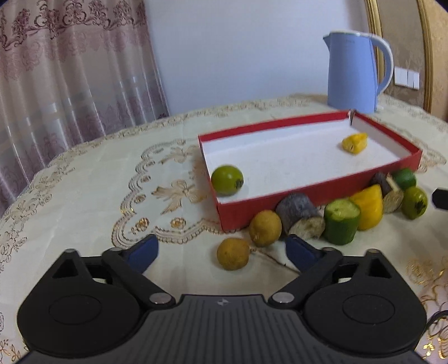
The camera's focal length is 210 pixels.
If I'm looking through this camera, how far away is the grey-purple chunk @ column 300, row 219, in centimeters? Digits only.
16.0
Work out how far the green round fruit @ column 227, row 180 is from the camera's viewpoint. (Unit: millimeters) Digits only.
231
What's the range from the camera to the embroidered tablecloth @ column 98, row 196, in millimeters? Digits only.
293
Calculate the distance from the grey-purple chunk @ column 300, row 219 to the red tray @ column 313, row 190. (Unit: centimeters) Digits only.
4.4
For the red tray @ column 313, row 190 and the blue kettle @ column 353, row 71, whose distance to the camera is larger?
blue kettle
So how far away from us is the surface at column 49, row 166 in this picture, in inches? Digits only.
18.7
